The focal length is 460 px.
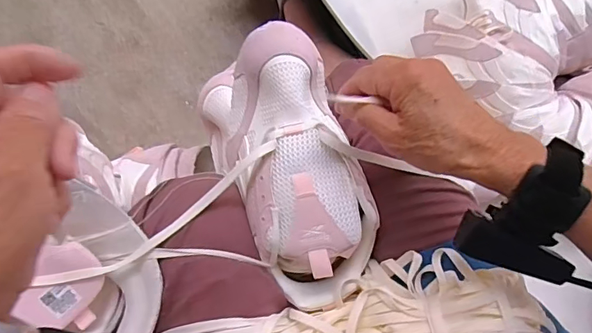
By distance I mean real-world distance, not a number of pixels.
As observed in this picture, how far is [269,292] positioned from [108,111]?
575 mm

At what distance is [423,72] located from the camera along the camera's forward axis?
0.982ft

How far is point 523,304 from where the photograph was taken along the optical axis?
0.34m

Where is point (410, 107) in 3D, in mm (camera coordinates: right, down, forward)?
(75, -38, 296)

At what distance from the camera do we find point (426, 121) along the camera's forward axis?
11.44 inches

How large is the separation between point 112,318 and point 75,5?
69.6 centimetres

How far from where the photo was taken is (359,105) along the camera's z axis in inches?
13.04

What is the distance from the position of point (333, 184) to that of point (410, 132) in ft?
0.32

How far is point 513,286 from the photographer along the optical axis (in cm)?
34.5

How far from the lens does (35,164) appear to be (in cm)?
20.1

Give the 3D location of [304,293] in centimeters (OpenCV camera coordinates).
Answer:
(0.8, 11.3, 40.8)

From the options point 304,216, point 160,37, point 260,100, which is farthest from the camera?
point 160,37

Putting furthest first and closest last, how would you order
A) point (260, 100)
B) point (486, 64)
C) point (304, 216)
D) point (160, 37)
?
point (160, 37) > point (486, 64) > point (260, 100) > point (304, 216)

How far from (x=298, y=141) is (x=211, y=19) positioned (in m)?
0.58

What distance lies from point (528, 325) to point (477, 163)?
143 millimetres

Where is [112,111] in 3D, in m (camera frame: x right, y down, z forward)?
(-0.333, -0.101, 0.831)

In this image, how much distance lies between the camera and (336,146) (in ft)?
1.26

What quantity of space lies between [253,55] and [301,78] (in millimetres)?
48

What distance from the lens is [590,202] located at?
26.1 centimetres

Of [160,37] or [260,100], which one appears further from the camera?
[160,37]

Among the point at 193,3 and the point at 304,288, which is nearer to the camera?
the point at 304,288

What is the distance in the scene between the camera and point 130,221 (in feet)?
1.26
